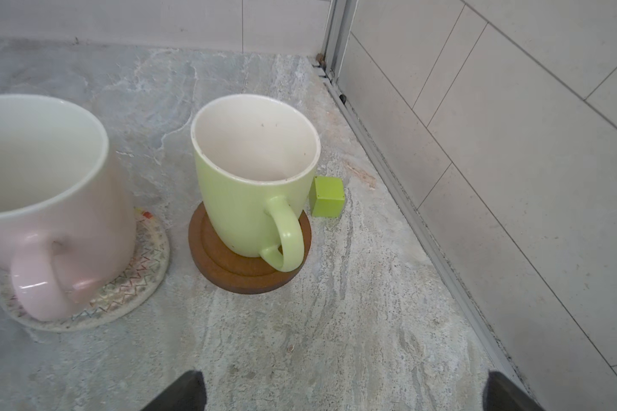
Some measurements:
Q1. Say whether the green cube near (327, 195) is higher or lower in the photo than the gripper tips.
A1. higher

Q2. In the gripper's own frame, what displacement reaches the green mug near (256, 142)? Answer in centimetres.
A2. left 6.8 cm, up 3.8 cm, forward 16.7 cm

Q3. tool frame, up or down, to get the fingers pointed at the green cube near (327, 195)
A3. down

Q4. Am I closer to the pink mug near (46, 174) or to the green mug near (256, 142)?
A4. the green mug

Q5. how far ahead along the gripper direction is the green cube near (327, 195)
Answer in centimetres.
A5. 20.7 cm

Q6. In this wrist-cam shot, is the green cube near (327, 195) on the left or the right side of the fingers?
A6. left

